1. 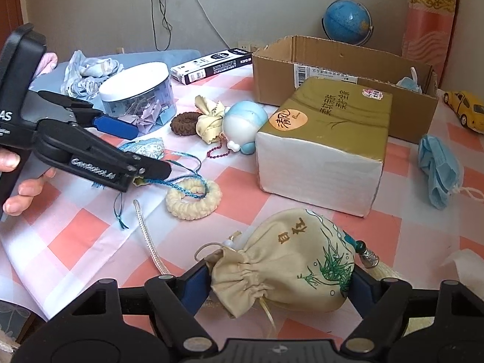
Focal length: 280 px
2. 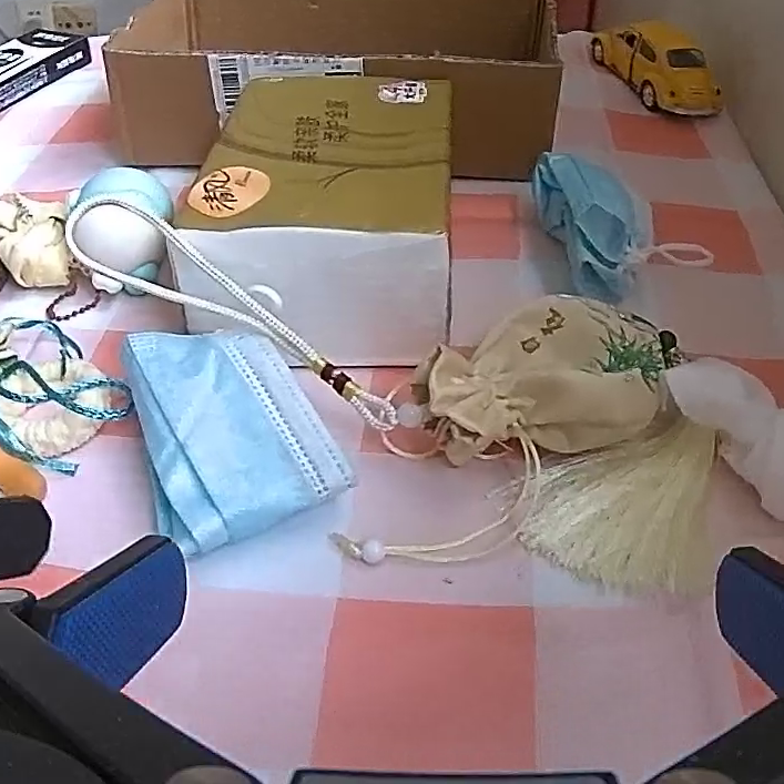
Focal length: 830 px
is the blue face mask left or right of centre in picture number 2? left
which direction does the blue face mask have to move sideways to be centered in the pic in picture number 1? left
